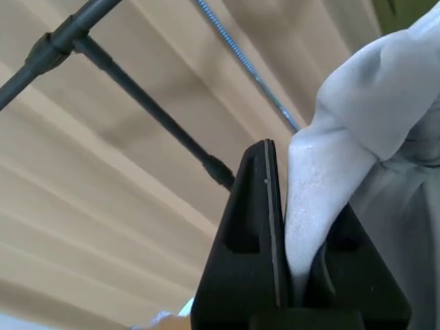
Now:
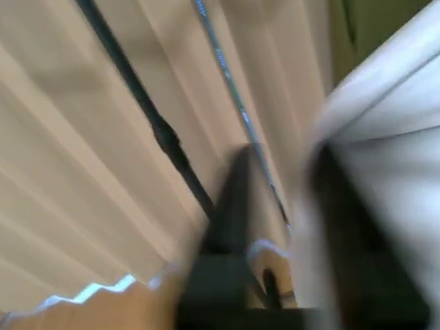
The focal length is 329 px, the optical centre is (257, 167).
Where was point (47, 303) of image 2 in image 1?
[155, 315]
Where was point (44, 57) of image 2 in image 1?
[105, 115]
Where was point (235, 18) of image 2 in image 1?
[260, 37]
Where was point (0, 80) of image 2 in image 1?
[77, 143]
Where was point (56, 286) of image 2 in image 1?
[159, 301]
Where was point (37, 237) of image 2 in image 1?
[135, 262]
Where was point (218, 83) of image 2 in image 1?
[259, 99]
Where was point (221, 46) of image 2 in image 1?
[253, 65]
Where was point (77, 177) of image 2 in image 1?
[155, 208]
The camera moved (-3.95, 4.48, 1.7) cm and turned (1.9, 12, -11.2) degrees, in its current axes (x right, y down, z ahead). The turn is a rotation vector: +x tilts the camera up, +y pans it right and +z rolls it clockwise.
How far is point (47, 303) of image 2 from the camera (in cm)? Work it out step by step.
In image 1: (155, 315)
Lens distortion: small
With the camera's turn undone = (155, 315) rotated by (-1.9, -12, 11.2) degrees = (38, 312)
Parallax in x = 38 - 47 = -9 px, too small to triangulate
Depth by eye ≈ 136.6 cm
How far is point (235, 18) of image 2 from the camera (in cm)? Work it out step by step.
In image 1: (260, 37)
Lens distortion: small
With the camera's turn undone = (260, 37) rotated by (-1.9, -12, 11.2) degrees = (215, 44)
Parallax in y = 44 - 18 = 26 px
Pixels from centre = 44 - 167 = -123 px
Depth = (focal length × move down - pixels from centre × move ahead) / parallax = (329 × 4.48 - (-123) × 1.7) / 26 = (1473.92 - (-209.1)) / 26 = 1683.02 / 26 = 64.7 cm
